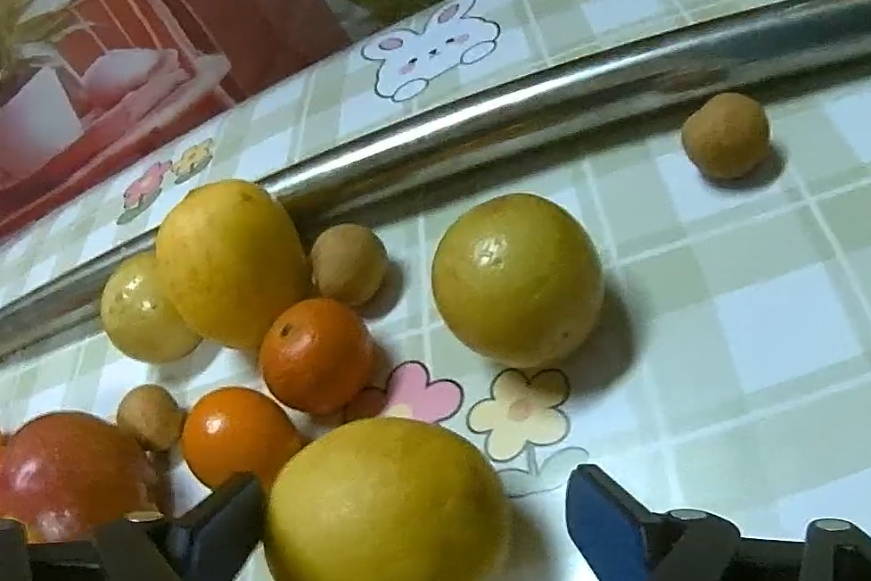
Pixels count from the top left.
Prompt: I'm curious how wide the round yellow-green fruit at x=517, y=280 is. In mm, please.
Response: approx. 48 millimetres

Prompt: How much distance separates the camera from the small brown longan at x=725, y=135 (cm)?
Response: approx. 18.4 centimetres

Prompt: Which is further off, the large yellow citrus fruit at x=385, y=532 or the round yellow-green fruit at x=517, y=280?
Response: the round yellow-green fruit

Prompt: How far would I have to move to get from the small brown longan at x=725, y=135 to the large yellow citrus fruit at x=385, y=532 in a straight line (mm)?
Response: approx. 155 millimetres

